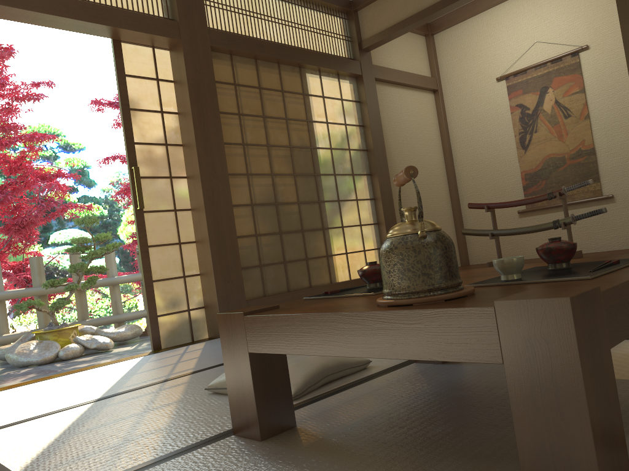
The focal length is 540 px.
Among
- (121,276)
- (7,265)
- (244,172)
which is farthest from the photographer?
(7,265)

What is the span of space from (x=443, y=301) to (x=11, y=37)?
34.3 ft

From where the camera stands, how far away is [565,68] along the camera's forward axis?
541 centimetres

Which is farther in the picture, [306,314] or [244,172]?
[244,172]

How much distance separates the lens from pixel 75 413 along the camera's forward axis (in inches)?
83.8

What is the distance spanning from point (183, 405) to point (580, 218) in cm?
389

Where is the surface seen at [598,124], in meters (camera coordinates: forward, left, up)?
(5.25, -2.74, 1.07)

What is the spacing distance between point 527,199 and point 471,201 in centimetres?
133

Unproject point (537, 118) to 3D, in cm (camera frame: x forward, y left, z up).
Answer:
(565, -231, 122)

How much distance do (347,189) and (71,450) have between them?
390 centimetres

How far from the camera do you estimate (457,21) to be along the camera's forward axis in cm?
617

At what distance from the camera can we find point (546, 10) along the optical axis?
18.1 ft

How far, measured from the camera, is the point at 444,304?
1072 mm

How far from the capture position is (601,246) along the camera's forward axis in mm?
5310

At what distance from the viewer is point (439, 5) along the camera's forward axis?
4.82 meters

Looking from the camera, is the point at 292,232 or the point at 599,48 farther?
the point at 599,48

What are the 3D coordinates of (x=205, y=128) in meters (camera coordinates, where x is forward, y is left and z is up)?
(4.10, 0.82, 0.81)

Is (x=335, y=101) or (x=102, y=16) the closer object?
(x=102, y=16)

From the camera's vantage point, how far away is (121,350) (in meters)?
4.95

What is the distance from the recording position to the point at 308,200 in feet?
15.9

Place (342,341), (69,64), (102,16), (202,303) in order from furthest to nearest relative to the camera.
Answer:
(69,64), (202,303), (102,16), (342,341)

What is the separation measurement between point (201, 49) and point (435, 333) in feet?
12.1

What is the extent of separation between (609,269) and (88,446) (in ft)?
5.00
